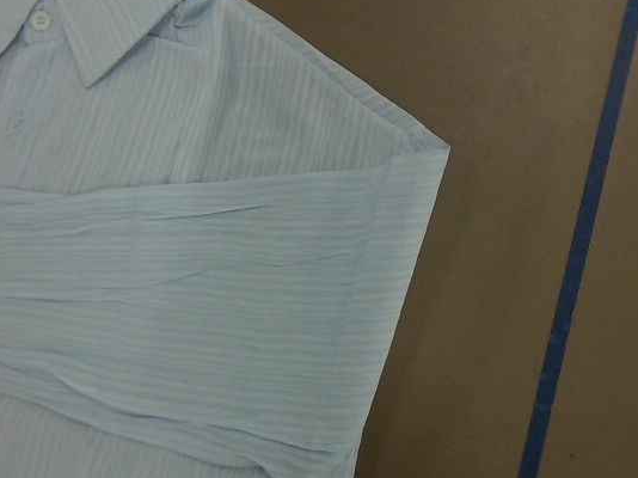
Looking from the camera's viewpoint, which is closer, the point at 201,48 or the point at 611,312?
the point at 611,312

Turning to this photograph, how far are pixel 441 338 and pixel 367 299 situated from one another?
4.9 centimetres

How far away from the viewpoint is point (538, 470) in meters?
0.301

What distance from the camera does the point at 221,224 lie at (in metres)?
0.331

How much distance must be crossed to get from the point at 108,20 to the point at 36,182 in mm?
110

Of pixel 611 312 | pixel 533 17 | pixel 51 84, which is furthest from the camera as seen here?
pixel 51 84

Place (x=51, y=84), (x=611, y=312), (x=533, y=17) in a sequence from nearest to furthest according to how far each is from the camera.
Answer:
(x=611, y=312)
(x=533, y=17)
(x=51, y=84)

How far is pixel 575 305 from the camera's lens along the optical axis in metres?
0.307

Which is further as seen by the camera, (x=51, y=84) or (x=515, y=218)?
(x=51, y=84)

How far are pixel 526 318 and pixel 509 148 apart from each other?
0.099m

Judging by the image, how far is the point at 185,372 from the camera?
0.325 meters

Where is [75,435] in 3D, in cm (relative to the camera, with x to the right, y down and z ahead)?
(-14.1, 11.5, 33.0)

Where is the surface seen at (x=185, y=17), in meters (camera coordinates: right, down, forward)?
(-0.083, -0.138, 0.344)

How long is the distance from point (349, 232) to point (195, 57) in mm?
145

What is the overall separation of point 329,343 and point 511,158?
151mm

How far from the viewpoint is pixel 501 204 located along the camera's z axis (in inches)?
12.45

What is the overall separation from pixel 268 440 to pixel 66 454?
0.120m

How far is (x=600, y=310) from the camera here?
30.4cm

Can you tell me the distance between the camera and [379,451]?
31.2 centimetres

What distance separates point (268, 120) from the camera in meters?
0.336

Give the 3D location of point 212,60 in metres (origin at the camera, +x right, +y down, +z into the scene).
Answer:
(-0.066, -0.110, 0.341)

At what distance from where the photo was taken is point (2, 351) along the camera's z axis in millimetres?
338
